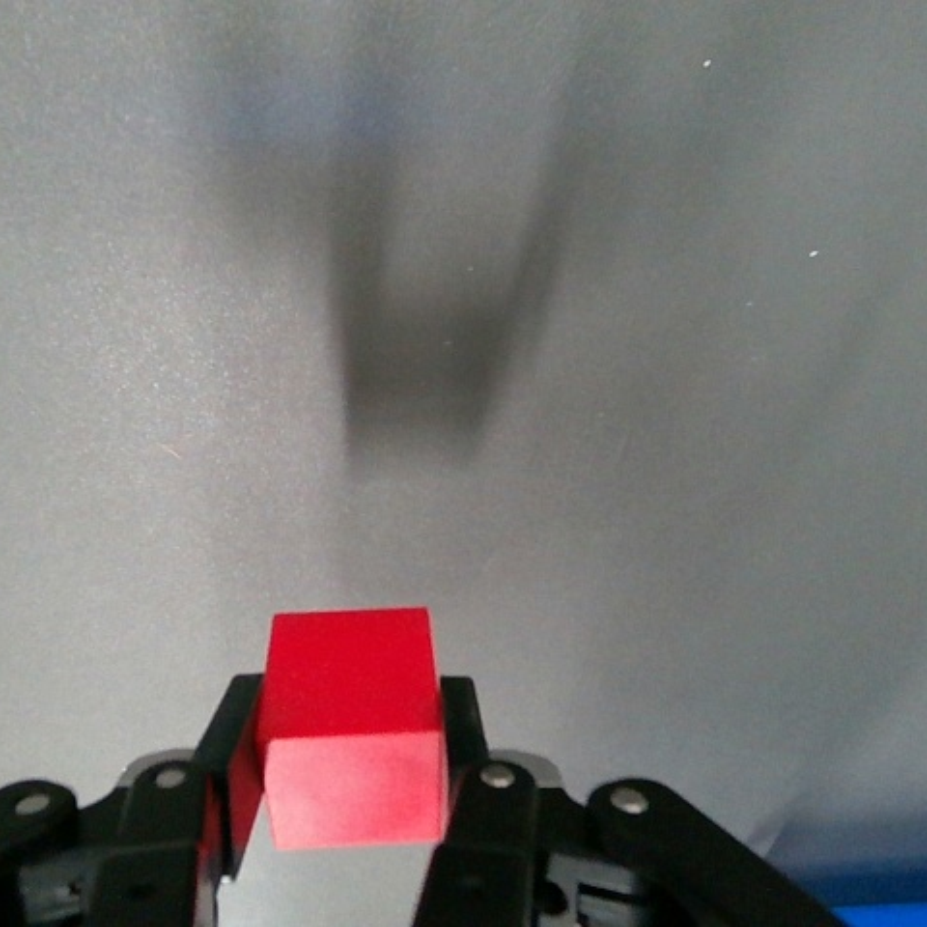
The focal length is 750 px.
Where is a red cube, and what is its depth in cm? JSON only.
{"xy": [348, 729], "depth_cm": 13.7}
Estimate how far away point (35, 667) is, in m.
0.251
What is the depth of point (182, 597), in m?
0.239
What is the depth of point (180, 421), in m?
0.204
